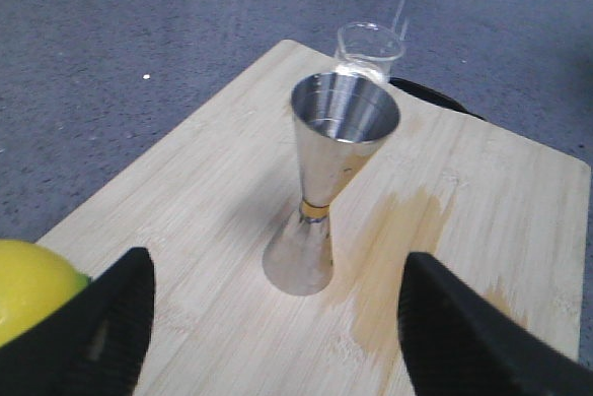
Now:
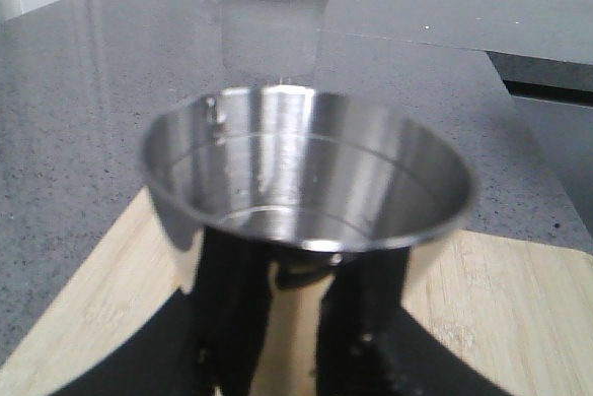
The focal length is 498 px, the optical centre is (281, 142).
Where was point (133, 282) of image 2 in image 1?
[264, 97]
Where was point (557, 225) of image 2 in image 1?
[581, 146]
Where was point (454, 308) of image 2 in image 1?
[464, 165]
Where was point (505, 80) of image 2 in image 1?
out of view
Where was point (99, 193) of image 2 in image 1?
[248, 42]
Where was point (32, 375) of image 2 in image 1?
[207, 125]
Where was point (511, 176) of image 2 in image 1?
[566, 104]
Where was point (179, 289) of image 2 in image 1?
on the gripper
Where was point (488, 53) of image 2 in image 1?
out of view
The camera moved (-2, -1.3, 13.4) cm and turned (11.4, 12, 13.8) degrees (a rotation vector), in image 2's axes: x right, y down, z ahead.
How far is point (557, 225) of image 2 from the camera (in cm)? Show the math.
In image 1: (581, 146)
Lens distortion: small
With the camera's turn undone = (581, 146) rotated by (-11.4, -12, -13.8) degrees = (460, 186)
Disparity in x = 460 - 557 = -97 px
Pixels from centre = 460 - 281 = 179 px
Depth = (focal length * move right - pixels from centre * move ahead) / disparity = (498 * (-2) - 179 * 13.4) / (-97) = (-996 - 2398.6) / (-97) = -3394.6 / (-97) = 35.0 cm
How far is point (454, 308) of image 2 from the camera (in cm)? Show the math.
In image 1: (464, 165)
Lens distortion: small
With the camera's turn undone = (464, 165) rotated by (-11.4, -12, -13.8) degrees = (368, 231)
Disparity in x = 368 - 454 = -86 px
Pixels from centre = 368 - 281 = 87 px
Depth = (focal length * move right - pixels from centre * move ahead) / disparity = (498 * (-2) - 87 * 13.4) / (-86) = (-996 - 1165.8) / (-86) = -2161.8 / (-86) = 25.1 cm
